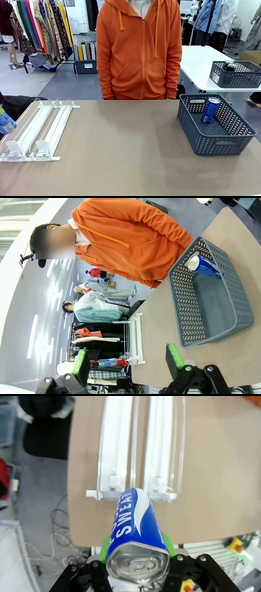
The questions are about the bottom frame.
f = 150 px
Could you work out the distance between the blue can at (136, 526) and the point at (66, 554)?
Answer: about 1.514 metres
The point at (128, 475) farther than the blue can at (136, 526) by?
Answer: about 0.261 metres
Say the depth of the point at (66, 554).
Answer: about 1.356 metres
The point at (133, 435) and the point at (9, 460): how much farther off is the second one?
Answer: about 0.697 metres
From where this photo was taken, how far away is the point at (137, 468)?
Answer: about 0.383 metres
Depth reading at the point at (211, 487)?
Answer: about 0.436 metres
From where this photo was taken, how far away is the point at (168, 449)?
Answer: about 0.381 metres
